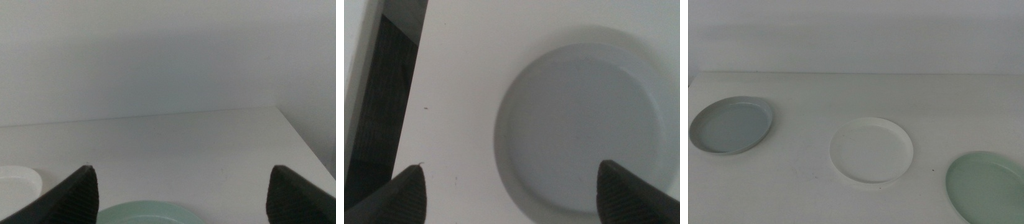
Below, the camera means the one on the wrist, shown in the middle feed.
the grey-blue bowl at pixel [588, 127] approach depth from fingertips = 0.163 m
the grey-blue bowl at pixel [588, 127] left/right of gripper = right
